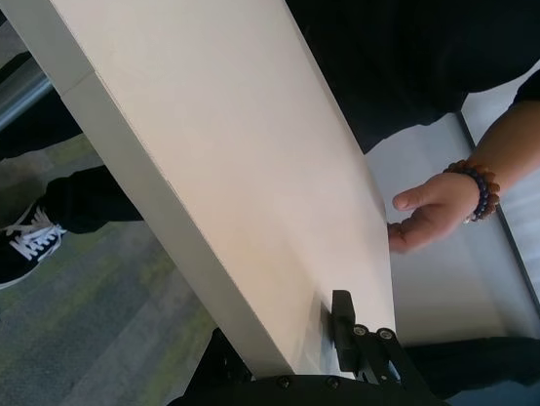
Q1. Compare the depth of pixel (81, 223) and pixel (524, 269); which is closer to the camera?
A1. pixel (81, 223)

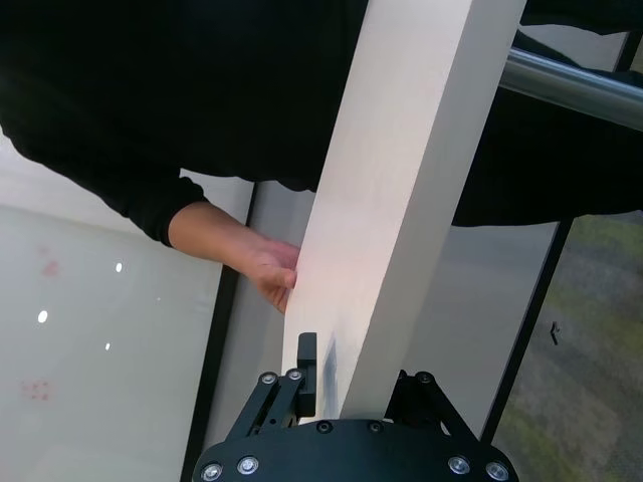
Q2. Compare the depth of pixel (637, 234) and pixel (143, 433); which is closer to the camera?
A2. pixel (637, 234)

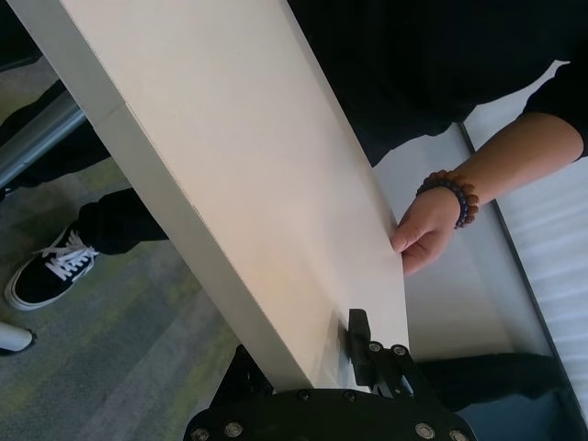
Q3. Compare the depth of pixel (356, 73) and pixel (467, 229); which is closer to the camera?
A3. pixel (356, 73)

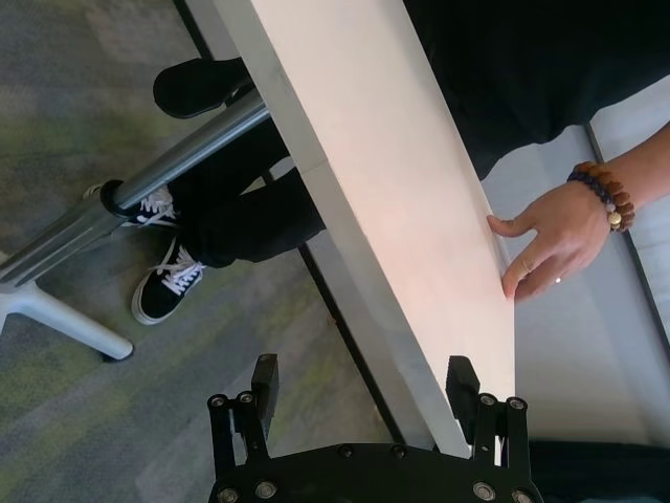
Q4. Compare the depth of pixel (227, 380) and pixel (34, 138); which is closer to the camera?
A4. pixel (34, 138)

